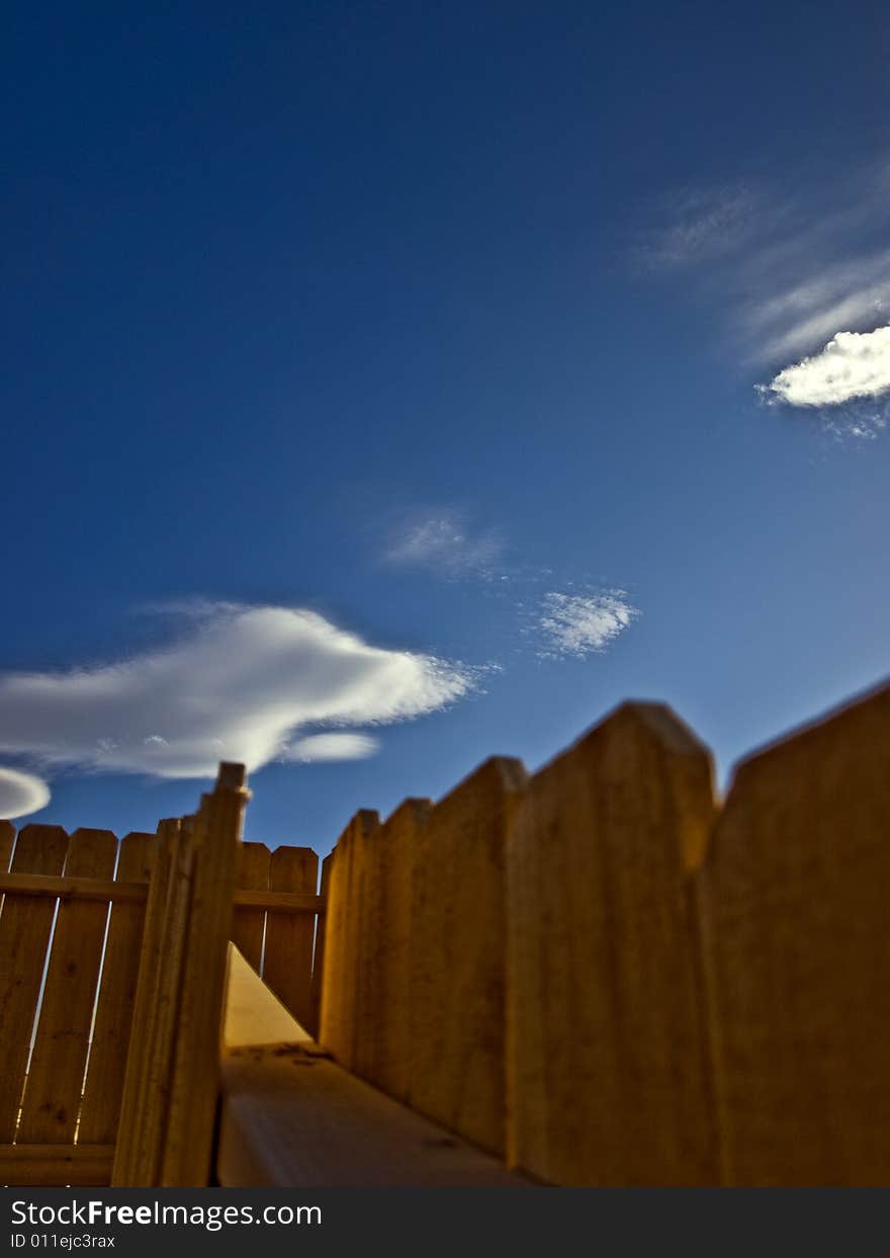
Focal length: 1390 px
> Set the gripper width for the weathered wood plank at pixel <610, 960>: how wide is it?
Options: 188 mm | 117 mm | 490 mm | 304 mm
117 mm
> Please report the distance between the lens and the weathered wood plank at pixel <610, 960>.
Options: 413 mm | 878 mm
878 mm
